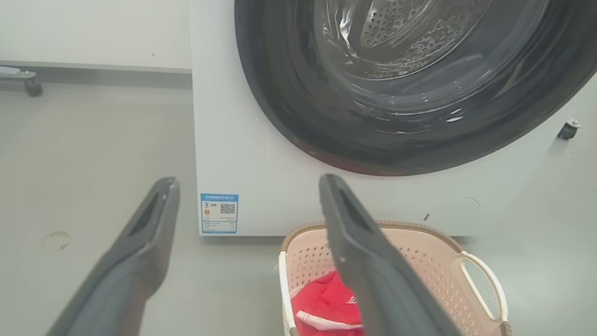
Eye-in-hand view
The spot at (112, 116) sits 1.005 metres from the camera.
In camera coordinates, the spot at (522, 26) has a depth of 0.456 metres.
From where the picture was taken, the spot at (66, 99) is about 1.051 metres away.
